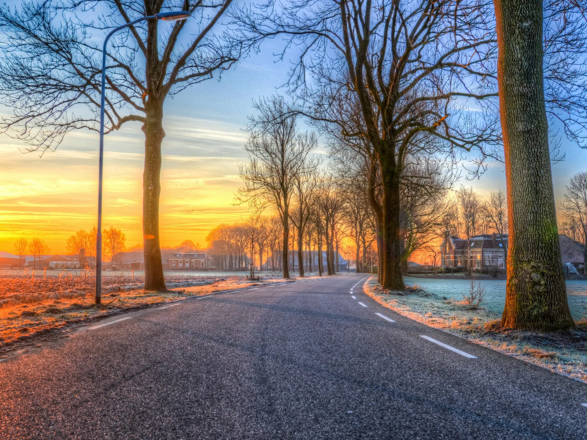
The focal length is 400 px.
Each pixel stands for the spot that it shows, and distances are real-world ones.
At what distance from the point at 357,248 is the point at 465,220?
15.6 m

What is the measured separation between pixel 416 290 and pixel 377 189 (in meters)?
9.92

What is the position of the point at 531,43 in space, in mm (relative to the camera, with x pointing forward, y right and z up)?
(7029, 3843, 2867)

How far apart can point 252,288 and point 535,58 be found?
1430cm

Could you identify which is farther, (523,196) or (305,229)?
(305,229)

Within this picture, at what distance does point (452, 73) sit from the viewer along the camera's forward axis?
12948mm

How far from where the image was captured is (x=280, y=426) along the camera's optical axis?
8.38 feet

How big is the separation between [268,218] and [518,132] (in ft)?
221

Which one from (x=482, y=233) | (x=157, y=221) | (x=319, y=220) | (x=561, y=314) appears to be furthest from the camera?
(x=482, y=233)

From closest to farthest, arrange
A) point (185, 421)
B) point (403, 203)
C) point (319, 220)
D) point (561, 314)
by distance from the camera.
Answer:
point (185, 421), point (561, 314), point (403, 203), point (319, 220)

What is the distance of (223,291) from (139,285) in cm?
566

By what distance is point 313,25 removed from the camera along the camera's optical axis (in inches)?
579

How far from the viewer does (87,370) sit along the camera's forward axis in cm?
372

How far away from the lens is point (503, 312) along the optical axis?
670cm

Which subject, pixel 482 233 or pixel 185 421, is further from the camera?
pixel 482 233

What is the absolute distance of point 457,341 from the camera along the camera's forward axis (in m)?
5.90

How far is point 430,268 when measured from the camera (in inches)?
2262

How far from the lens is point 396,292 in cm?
1566

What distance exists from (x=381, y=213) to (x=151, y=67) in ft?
41.9

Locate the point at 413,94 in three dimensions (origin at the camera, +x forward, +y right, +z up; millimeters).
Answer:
(17691, 4989, 5291)

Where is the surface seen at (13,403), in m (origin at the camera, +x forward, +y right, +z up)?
(2.75, -2.11, -1.38)

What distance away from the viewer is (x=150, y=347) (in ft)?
15.8

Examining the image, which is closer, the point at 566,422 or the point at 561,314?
the point at 566,422
